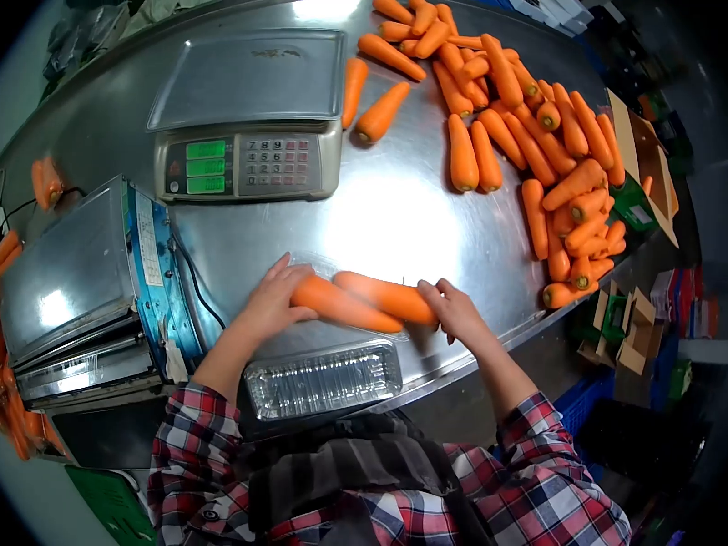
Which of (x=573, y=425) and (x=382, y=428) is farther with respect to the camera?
(x=573, y=425)

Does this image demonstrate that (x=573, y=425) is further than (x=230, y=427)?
Yes

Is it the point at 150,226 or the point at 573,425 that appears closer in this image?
the point at 150,226

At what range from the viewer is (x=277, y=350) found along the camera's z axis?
17.26 inches

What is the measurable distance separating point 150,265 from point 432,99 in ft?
2.077

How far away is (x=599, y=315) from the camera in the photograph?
1.121 metres

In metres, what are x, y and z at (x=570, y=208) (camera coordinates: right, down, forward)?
(0.428, -0.135, 0.456)

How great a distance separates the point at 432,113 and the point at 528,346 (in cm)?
139.7

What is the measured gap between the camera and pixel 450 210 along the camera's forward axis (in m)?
0.529

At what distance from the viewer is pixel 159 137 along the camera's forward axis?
1.145 feet

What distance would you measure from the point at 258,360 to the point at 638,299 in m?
1.829

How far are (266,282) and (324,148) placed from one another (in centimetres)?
23.0

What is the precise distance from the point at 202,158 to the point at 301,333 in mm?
341

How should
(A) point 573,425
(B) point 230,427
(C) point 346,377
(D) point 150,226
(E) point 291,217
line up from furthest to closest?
1. (A) point 573,425
2. (E) point 291,217
3. (C) point 346,377
4. (D) point 150,226
5. (B) point 230,427

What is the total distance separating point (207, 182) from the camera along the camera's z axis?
0.400 metres

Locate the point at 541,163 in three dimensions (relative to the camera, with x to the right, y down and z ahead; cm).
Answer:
(39.9, -24.9, 50.4)

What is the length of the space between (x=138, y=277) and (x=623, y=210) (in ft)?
4.104

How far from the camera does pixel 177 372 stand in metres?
0.288

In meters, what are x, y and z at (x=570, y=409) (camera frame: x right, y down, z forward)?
(1.336, 0.894, 1.293)

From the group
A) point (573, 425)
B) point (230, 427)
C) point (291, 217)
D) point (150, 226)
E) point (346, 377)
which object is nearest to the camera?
point (230, 427)

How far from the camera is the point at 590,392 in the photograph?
127.6cm

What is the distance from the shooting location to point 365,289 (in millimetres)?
430

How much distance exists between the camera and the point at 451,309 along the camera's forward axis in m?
0.379
